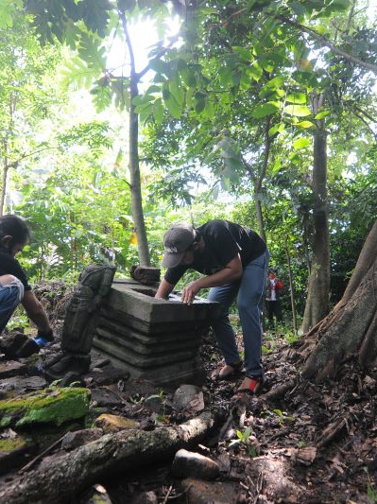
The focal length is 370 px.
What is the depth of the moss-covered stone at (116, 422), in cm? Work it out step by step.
Opposite edges: (94, 423), (139, 423)
Real size ≈ 26.3 cm
Apparent size = 139 − 94 = 45 px
Distance from the camera = focal length × real size / apparent size = 370 × 26.3 / 45 = 216.2 cm
